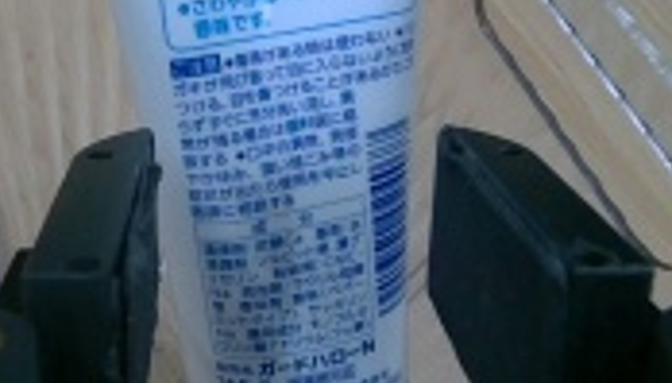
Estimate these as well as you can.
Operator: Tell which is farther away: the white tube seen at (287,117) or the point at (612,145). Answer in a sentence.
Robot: I'd go with the point at (612,145).
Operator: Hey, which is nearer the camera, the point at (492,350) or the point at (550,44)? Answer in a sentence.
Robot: The point at (492,350) is the nearer one.
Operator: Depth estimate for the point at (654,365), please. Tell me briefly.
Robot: Approximately 7.4 centimeters.
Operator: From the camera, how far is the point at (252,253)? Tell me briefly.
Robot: Somewhere near 11.1 centimeters.
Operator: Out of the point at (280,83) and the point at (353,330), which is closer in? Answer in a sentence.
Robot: That would be the point at (280,83).
